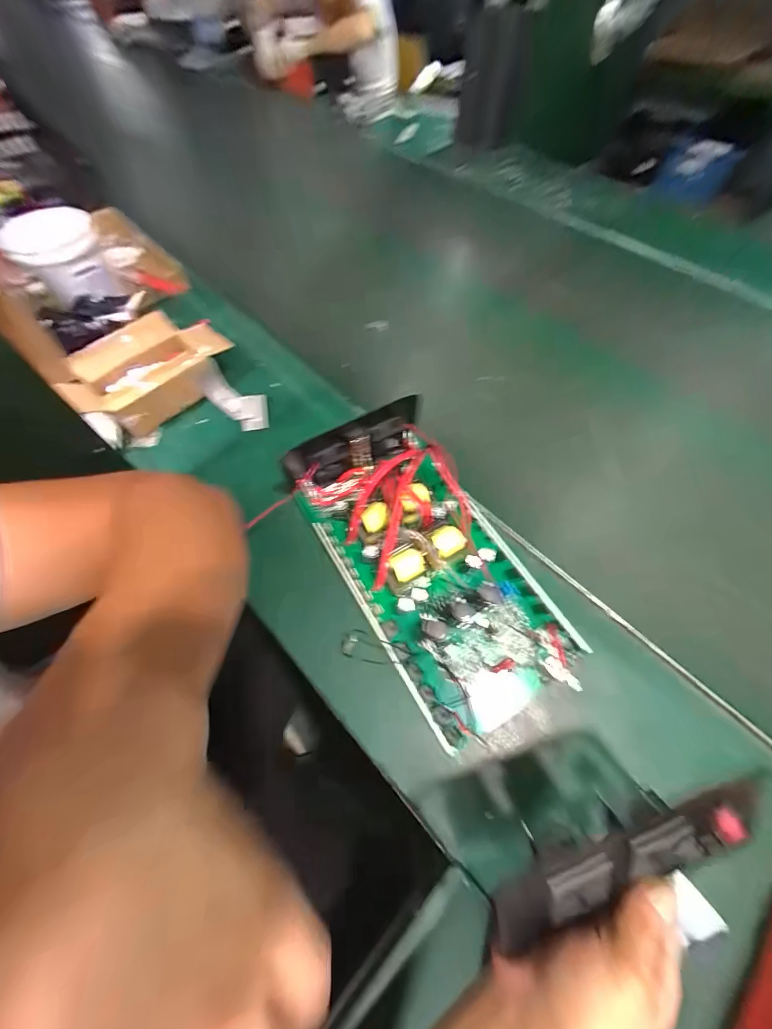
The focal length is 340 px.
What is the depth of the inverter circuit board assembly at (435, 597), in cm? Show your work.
Edge pixels: (316, 435), (503, 747)
Actual span ≈ 40.3 cm
Span in the image = sqrt((503 - 316)^2 + (747 - 435)^2) = 364 px
Distance from the camera = focal length * actual span / span in the image = 340 * 40.3 / 364 = 37.6 cm
